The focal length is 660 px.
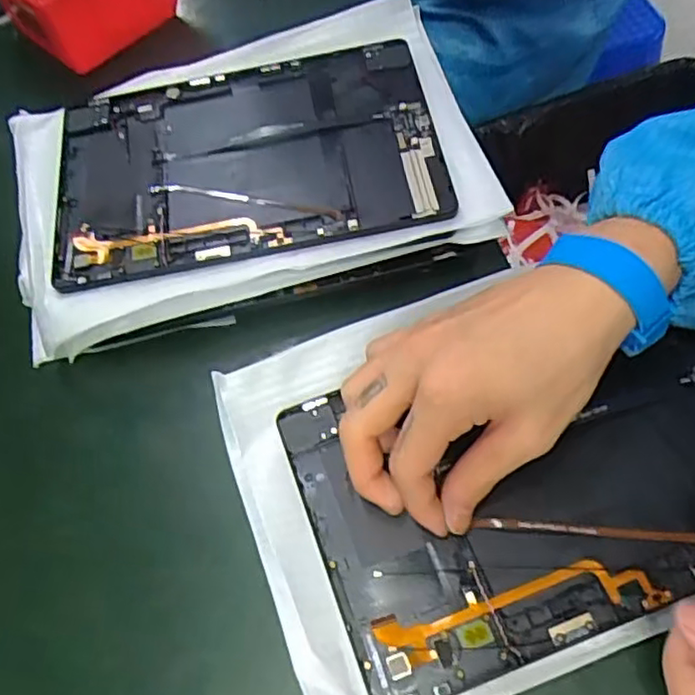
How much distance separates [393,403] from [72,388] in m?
0.201

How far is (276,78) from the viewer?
44.1 centimetres

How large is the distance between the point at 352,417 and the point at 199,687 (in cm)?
14.1

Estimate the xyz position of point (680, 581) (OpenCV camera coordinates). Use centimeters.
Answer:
(15.1, 10.6, 29.9)

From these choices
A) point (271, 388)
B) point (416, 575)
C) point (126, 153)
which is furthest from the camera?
point (126, 153)

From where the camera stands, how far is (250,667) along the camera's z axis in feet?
0.993

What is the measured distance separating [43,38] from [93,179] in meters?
0.170

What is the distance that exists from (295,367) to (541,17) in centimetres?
59.7

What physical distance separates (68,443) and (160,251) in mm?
120

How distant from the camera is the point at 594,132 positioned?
0.730m

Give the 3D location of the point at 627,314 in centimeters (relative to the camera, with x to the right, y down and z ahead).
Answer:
(12.1, -1.4, 28.6)

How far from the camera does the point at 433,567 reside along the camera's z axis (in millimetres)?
314

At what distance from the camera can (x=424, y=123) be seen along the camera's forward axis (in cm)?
41.5

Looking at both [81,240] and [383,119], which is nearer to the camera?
[81,240]

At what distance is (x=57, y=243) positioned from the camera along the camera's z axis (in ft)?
1.263

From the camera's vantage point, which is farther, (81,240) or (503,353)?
(81,240)

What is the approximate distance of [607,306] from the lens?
28.3cm

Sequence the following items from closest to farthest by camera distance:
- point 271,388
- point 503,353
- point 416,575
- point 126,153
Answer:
point 503,353, point 416,575, point 271,388, point 126,153

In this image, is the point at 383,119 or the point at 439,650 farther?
the point at 383,119

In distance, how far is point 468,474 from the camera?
0.993 feet

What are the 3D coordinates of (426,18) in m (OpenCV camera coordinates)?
(0.090, -0.374, 0.751)

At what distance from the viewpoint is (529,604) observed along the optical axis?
0.988ft

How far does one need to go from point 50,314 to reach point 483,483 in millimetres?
250
